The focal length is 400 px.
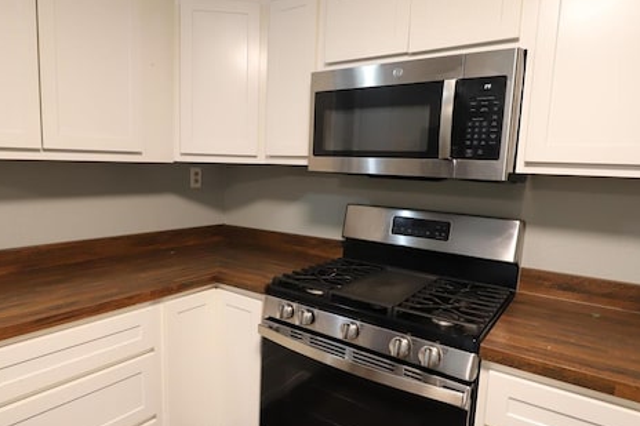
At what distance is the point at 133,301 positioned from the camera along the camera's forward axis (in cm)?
141

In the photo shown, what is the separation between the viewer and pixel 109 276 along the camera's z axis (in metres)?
1.62

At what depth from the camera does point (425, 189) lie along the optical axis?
72.8 inches

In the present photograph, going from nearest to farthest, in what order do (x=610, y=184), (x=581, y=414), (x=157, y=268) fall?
(x=581, y=414) → (x=610, y=184) → (x=157, y=268)

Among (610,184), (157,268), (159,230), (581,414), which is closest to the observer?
(581,414)

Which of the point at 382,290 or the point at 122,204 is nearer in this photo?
the point at 382,290

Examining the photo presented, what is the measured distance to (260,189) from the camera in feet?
7.80

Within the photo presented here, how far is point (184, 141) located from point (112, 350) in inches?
39.3

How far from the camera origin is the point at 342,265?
1.85 meters

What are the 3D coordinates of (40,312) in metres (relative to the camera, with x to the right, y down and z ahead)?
(-0.86, 0.31, 1.19)

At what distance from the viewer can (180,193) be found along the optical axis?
2.29m

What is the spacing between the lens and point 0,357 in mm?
1089

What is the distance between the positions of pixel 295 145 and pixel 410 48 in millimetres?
616

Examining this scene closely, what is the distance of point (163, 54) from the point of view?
71.5 inches

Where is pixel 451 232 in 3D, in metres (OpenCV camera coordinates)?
(0.53, 0.08, 1.70)

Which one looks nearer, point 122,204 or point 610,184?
point 610,184

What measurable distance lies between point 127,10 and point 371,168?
121 centimetres

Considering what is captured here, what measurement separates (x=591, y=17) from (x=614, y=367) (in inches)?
38.7

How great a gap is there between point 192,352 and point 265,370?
33 centimetres

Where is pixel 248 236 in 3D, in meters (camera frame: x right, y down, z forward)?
(-0.44, 0.14, 2.41)

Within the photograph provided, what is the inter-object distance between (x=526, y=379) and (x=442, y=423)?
26 centimetres

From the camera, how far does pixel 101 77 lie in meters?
1.59

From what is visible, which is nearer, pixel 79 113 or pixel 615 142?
pixel 615 142
